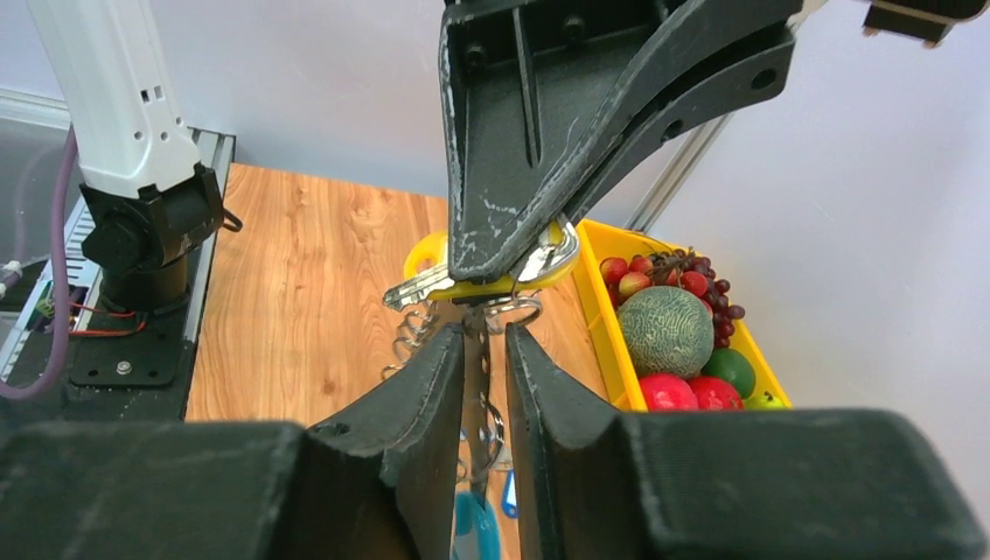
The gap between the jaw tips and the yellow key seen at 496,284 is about 2.9 cm.
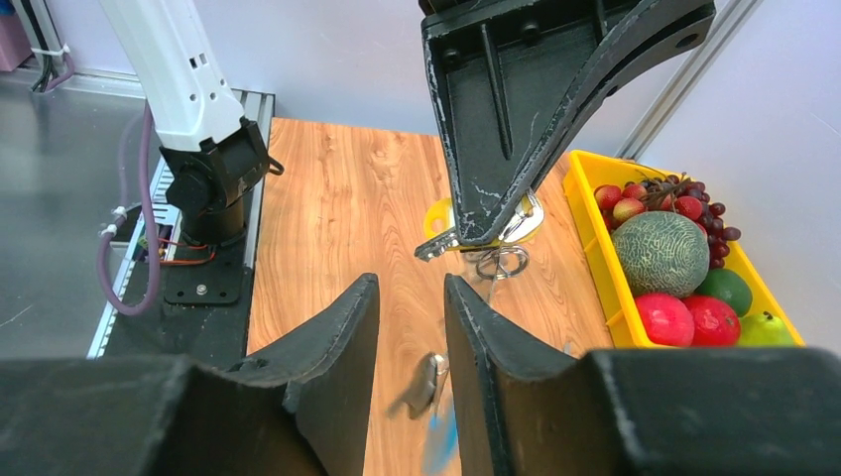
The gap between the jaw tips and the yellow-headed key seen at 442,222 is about 3.9 cm.
